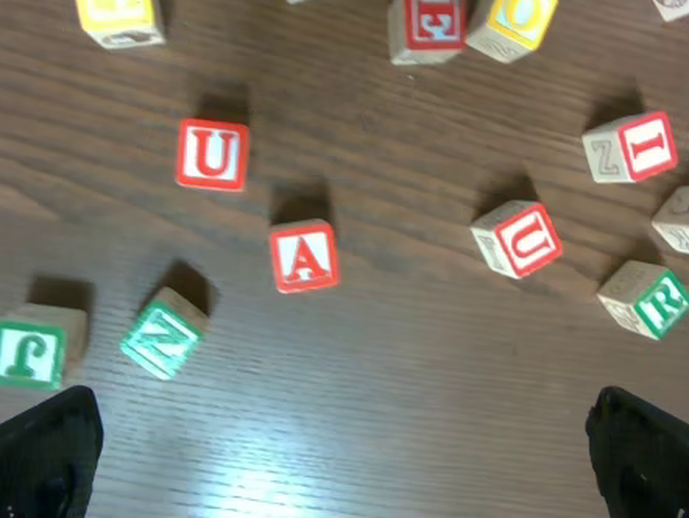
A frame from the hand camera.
Relative to the cube at pixel (x=646, y=300), is a rightward gripper move in the camera view a move toward or away from it? Toward
To shove the block at pixel (x=515, y=10) toward the middle of the image, which side of it do you press on, right or left? Right
Quick one, camera's view: which side of the cube at pixel (x=646, y=300) is farther from the gripper, left or right? Right
Does the block at pixel (x=515, y=10) fall inside the right half of the frame? Yes
